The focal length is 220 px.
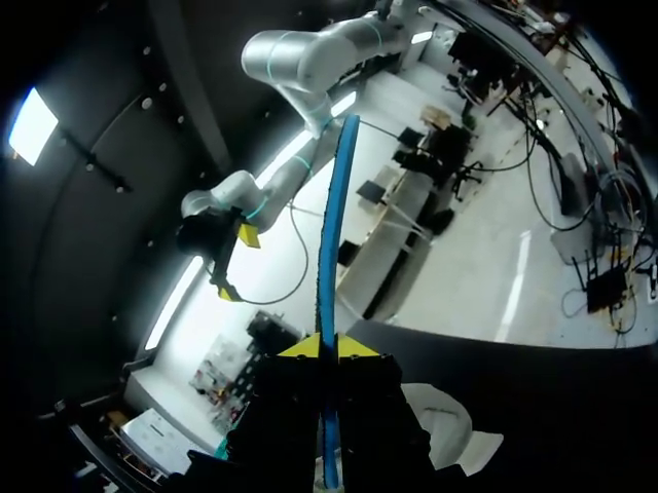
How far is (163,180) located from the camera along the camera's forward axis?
2.096 metres

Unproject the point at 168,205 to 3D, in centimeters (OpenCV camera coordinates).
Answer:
(-228.1, -65.3, 239.8)

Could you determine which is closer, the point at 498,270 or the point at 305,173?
the point at 305,173

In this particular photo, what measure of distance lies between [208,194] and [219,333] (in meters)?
2.941

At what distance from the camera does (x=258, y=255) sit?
3048mm

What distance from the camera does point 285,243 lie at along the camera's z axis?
3109 mm

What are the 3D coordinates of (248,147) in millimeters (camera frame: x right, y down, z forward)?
(-1371, -1767, 3177)

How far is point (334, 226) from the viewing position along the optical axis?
0.317 ft

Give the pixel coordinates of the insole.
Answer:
[330,235]

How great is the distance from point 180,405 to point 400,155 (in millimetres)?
5378

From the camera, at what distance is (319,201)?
10.862 ft

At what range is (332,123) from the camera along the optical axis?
598 mm

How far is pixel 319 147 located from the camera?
24.02 inches

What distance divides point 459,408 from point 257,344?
2.780m

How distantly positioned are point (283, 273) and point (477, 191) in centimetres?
275.2

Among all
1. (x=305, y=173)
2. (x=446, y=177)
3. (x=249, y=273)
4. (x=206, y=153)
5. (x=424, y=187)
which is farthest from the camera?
(x=424, y=187)

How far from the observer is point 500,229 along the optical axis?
131.7 centimetres

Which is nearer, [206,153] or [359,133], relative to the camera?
[206,153]
